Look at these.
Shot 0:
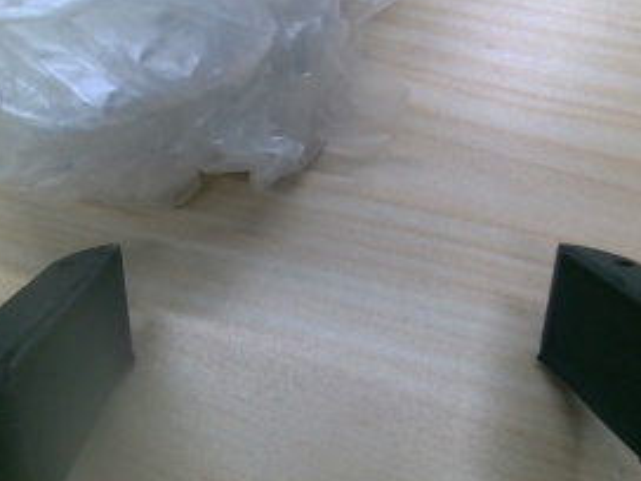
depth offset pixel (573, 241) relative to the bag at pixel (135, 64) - 2 inches
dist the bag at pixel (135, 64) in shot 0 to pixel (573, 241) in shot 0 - 4 inches
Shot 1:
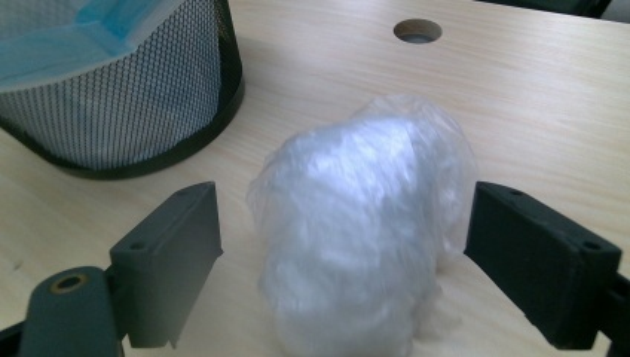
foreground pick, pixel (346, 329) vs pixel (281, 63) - pixel (346, 329)
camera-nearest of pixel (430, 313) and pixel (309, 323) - pixel (309, 323)
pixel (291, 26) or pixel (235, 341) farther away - pixel (291, 26)
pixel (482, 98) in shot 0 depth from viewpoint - 6 inches
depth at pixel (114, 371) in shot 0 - 4 inches
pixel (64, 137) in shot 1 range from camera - 9 inches
